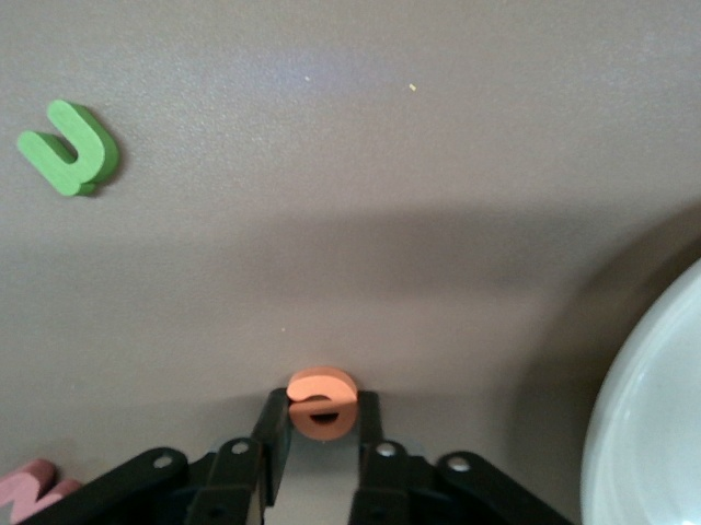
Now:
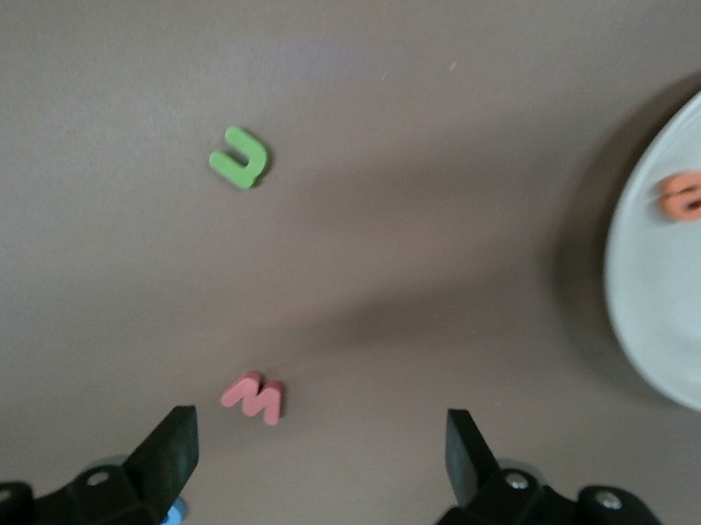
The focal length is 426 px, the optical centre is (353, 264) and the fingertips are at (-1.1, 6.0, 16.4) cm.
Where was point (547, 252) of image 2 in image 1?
[503, 393]
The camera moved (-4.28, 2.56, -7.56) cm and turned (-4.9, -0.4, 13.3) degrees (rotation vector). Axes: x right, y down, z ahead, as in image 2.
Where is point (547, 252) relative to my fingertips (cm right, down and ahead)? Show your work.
In image 1: (503, 393)
Lens distortion: small
With the camera's turn undone = (503, 393) rotated by (4.9, 0.4, -13.3) degrees = (525, 317)
Parallax in y = 317 − 252 = 65 px
Pixels from centre = 317 − 264 = 53 px
Depth = (focal length × move down − pixels from centre × move ahead) / parallax = (426 × 2.56 − 53 × (-7.56)) / 65 = (1090.56 − (-400.68)) / 65 = 1491.24 / 65 = 22.9 cm
Right of the camera = (x − centre x) × depth / focal length = (547 − 353) × 22.9 / 426 = 10.4 cm
Down from the camera = (y − centre y) × depth / focal length = (252 − 264) × 22.9 / 426 = -0.6 cm
From the fingertips = (right, down, depth) − fingertips = (10.4, -0.6, 22.9) − (-1.1, 6.0, 16.4) = (11.5, -6.6, 6.5) cm
Between the fingers? no
